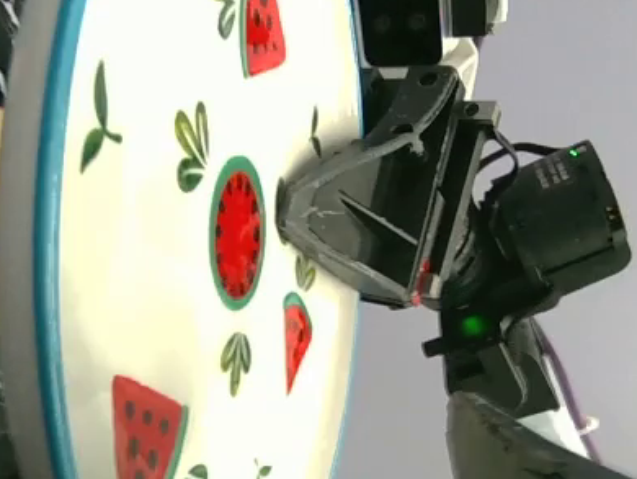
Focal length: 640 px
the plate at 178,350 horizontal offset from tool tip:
Left by 0.024 m
